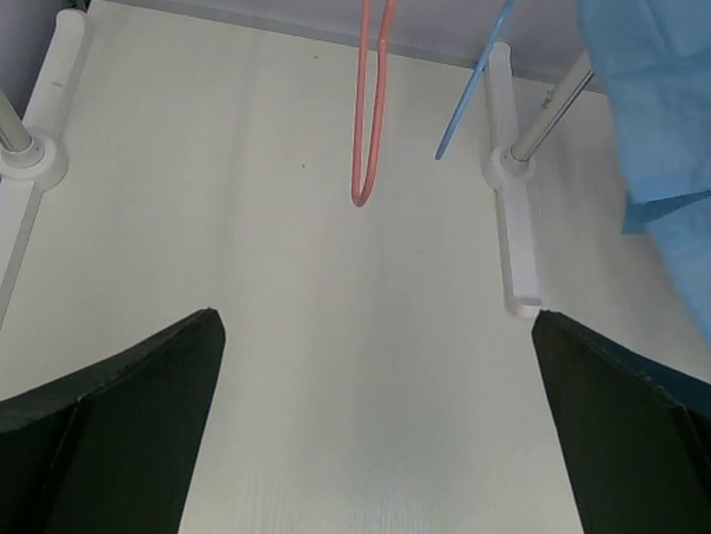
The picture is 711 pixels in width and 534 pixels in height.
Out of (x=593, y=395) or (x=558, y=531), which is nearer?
(x=593, y=395)

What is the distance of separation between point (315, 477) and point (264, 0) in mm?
547

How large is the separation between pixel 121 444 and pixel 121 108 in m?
0.578

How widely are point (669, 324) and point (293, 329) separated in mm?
431

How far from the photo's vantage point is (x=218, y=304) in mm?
533

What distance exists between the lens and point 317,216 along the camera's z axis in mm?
585

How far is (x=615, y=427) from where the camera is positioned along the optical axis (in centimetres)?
9.9

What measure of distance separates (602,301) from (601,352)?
0.550 m

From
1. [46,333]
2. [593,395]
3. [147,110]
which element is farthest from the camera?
[147,110]

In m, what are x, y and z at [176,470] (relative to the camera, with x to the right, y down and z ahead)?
(-0.039, 0.044, 0.120)

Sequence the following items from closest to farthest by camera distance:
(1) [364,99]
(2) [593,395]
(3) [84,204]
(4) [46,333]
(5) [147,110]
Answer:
(2) [593,395], (4) [46,333], (3) [84,204], (5) [147,110], (1) [364,99]

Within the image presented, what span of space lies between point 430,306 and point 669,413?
1.607ft

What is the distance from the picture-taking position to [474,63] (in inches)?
28.04

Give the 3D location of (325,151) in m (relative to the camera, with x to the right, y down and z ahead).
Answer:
(-0.033, -0.132, 0.618)

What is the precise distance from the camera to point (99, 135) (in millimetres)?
578

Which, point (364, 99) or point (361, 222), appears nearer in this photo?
point (361, 222)

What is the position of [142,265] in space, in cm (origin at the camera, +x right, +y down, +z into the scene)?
(-20.4, -0.2, 53.5)

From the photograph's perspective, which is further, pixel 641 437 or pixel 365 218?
pixel 365 218

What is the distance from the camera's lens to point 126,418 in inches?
3.85

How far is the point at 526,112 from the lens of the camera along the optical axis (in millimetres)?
694

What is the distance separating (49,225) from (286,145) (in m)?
0.249

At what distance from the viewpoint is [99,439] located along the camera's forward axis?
0.089 m

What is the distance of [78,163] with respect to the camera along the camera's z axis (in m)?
0.562
